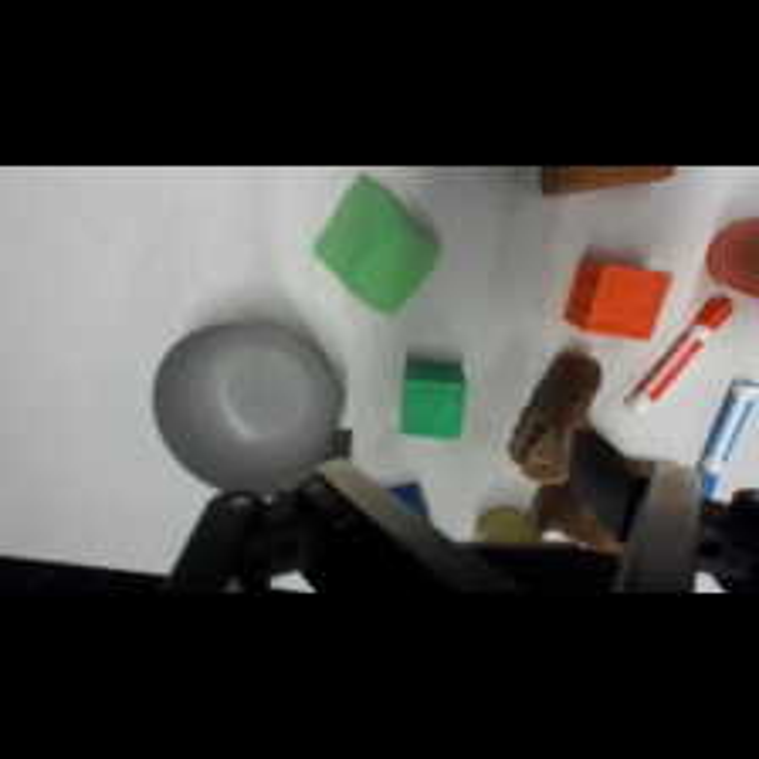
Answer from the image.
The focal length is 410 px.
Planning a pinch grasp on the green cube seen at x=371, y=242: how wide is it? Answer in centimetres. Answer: I'd say 9.8 cm.
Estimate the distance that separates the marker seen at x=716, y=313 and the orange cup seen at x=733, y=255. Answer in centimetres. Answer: Estimated: 5.8 cm.
